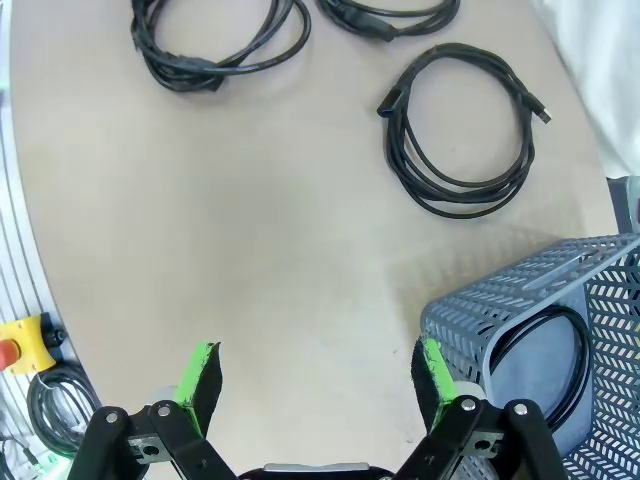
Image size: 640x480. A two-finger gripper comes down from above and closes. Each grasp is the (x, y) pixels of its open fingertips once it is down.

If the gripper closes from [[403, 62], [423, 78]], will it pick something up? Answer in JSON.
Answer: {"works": true}

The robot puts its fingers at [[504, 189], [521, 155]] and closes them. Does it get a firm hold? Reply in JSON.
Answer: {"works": false, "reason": "too_narrow"}

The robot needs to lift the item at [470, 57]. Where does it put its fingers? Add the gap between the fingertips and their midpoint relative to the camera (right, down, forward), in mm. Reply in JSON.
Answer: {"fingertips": [[489, 165], [512, 210]], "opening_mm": 49, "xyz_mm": [170, -56, 307]}

